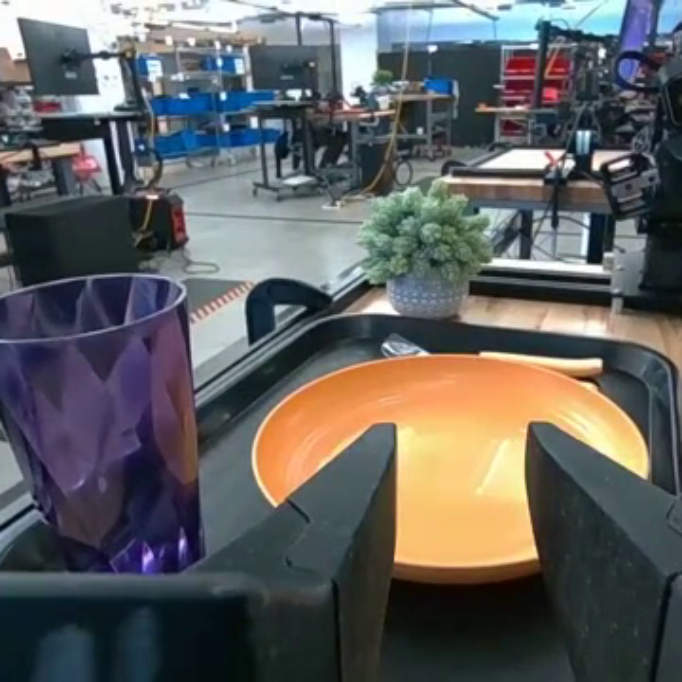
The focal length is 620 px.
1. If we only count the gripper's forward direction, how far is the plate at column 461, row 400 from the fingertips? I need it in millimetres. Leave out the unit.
348
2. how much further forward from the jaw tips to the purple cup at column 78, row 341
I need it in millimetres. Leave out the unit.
120
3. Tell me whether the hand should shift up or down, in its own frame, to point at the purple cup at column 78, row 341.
down
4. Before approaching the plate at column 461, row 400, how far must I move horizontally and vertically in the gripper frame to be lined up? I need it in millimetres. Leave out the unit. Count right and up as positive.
[27, -151]
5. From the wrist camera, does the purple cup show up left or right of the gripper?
left
